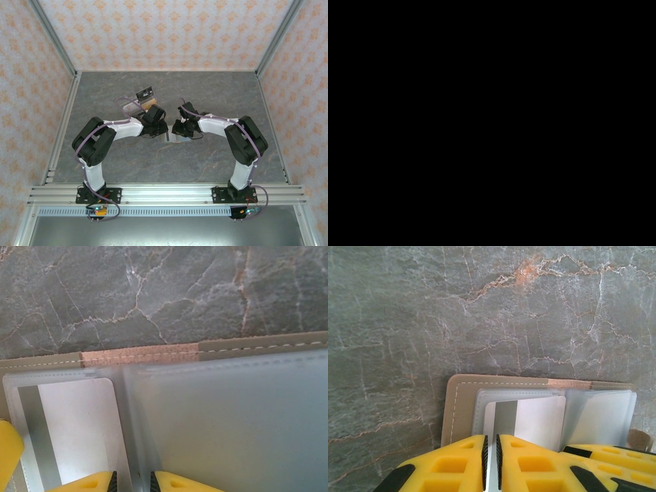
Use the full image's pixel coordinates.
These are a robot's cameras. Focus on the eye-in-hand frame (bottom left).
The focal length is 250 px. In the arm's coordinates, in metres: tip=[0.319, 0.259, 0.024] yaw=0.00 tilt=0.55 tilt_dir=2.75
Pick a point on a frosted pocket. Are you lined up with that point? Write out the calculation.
Frosted pocket: pixel (234, 428)
Where the gripper would land: (138, 478)
Gap right in the image ~ 0.032 m
Gap up in the image ~ 0.027 m
Image right, in the arm's axes = (cos(yaw), sin(yaw)) = (cos(0.00), sin(0.00)) = (1.000, 0.000)
Image up, in the arm's axes = (-sin(yaw), cos(yaw)) = (0.000, 1.000)
Move = gap right * image right + gap up * image up = 0.032 * (1.000, 0.000) + 0.027 * (0.000, 1.000) = (0.032, 0.027) m
Target = tip + move = (0.319, 0.259) + (0.032, 0.027) = (0.351, 0.286) m
Distance to move = sqrt(0.032**2 + 0.027**2) = 0.042 m
Lined up (within 0.02 m)? 0.042 >= 0.02, so no
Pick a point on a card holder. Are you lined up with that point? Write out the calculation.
Card holder: pixel (137, 354)
Where the gripper would land: (138, 478)
Gap right in the image ~ -0.002 m
Gap up in the image ~ 0.047 m
Image right, in the arm's axes = (cos(yaw), sin(yaw)) = (cos(0.00), sin(0.00)) = (1.000, 0.000)
Image up, in the arm's axes = (-sin(yaw), cos(yaw)) = (0.000, 1.000)
Move = gap right * image right + gap up * image up = -0.002 * (1.000, 0.000) + 0.047 * (0.000, 1.000) = (-0.002, 0.047) m
Target = tip + move = (0.319, 0.259) + (-0.002, 0.047) = (0.317, 0.306) m
Distance to move = sqrt((-0.002)**2 + 0.047**2) = 0.047 m
Lined up (within 0.02 m)? 0.047 >= 0.02, so no
